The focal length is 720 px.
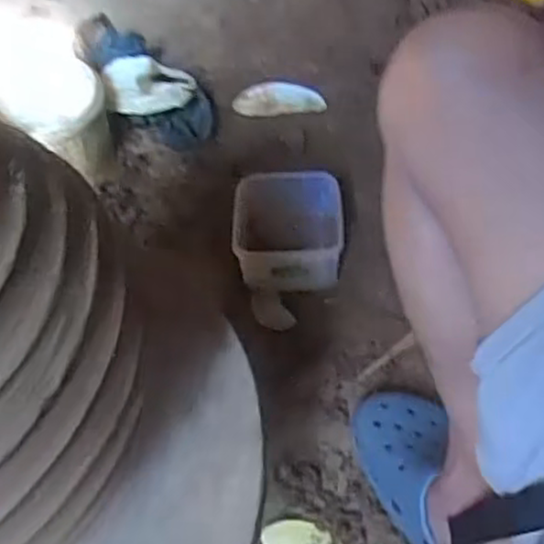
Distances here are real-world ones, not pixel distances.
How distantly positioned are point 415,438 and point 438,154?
37.8cm

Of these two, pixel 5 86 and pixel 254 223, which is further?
pixel 5 86

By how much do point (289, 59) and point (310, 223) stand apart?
353mm

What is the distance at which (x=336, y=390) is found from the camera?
2.748ft

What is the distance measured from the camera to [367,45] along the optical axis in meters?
1.11

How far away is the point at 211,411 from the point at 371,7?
783 millimetres

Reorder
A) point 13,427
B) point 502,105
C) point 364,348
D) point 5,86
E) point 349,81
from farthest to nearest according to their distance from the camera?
point 5,86 → point 349,81 → point 364,348 → point 502,105 → point 13,427

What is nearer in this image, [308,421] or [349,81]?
[308,421]

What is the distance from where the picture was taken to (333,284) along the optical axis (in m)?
0.91

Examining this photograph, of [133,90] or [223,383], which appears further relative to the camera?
[133,90]

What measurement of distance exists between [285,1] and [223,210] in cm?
46.4

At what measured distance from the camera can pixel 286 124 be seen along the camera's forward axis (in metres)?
1.08

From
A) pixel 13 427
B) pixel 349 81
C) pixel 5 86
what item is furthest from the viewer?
pixel 5 86

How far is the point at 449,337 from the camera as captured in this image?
52.0 centimetres

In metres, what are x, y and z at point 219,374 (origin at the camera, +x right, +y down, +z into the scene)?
(-0.039, 0.075, 0.559)

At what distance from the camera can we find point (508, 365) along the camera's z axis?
1.567ft

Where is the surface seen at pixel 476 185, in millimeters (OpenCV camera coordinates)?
(134, -57, 461)

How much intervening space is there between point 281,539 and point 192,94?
59.6cm

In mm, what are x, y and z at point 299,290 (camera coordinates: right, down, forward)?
(35, 21, 905)

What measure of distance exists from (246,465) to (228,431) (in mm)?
27

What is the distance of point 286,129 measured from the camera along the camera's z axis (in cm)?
107.9

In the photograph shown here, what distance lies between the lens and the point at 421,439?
0.75 m

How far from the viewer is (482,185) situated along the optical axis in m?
0.46
